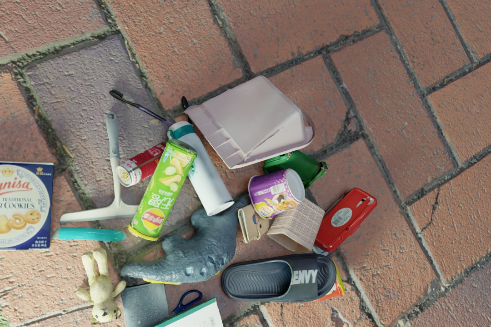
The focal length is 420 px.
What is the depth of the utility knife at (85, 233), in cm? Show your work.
Edges: (53, 233), (126, 234)
Physical span parallel to the image plane ~ 15.8 cm
Apparent span = sqrt((126 - 53)**2 + (234 - 233)**2) = 73 px
Depth = focal length * physical span / apparent span = 420 * 15.8 / 73 = 90.9 cm
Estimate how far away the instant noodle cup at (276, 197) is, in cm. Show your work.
Edges: (250, 199), (303, 184)
Physical span parallel to the image plane ~ 13.0 cm
Apparent span = sqrt((303 - 250)**2 + (199 - 184)**2) = 55 px
Depth = focal length * physical span / apparent span = 420 * 13.0 / 55 = 99.3 cm
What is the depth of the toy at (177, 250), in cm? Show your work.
Edges: (131, 278), (244, 192)
Physical span parallel to the image plane ~ 31.9 cm
Apparent span = sqrt((244 - 131)**2 + (278 - 192)**2) = 142 px
Depth = focal length * physical span / apparent span = 420 * 31.9 / 142 = 94.4 cm
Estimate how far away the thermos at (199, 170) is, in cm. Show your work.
Edges: (175, 122), (221, 212)
Physical span parallel to the image plane ~ 22.9 cm
Apparent span = sqrt((221 - 175)**2 + (212 - 122)**2) = 101 px
Depth = focal length * physical span / apparent span = 420 * 22.9 / 101 = 95.2 cm
